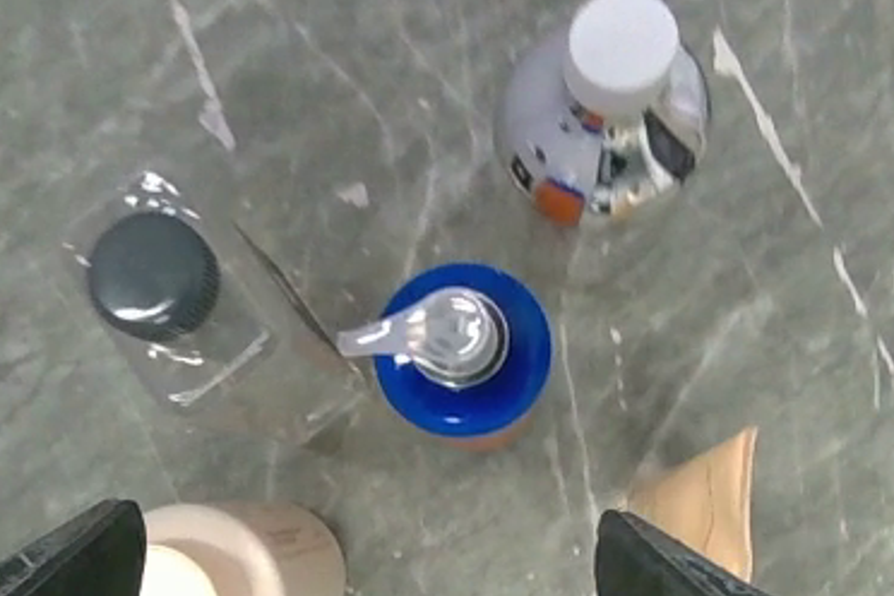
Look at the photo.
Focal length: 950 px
What width must the gripper clear to close on the dark cap at x=155, y=277? Tell me briefly.
Something like 37 millimeters.
I need the actual distance from the dark cap at x=155, y=277 to the cream cylinder at x=251, y=561, not the on-screen one. Tell me briefly.
Just about 100 millimeters.
